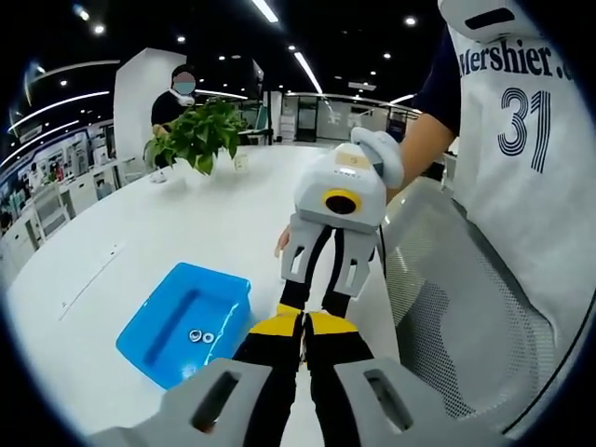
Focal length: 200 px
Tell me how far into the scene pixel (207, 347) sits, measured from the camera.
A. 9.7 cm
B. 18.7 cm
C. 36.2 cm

B

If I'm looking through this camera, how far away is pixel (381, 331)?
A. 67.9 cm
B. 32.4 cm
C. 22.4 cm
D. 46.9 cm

C

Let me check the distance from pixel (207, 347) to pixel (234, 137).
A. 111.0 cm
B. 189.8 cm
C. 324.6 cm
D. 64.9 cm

D

